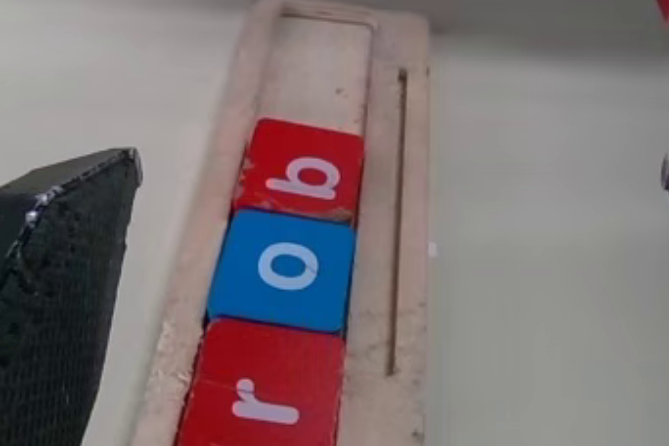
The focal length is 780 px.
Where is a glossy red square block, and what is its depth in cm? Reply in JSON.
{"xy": [265, 392], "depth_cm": 16.1}
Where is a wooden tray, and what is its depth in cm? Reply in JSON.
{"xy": [329, 65], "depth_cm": 24.6}
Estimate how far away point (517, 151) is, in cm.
23.2
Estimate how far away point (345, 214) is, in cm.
19.7
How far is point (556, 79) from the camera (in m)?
0.26
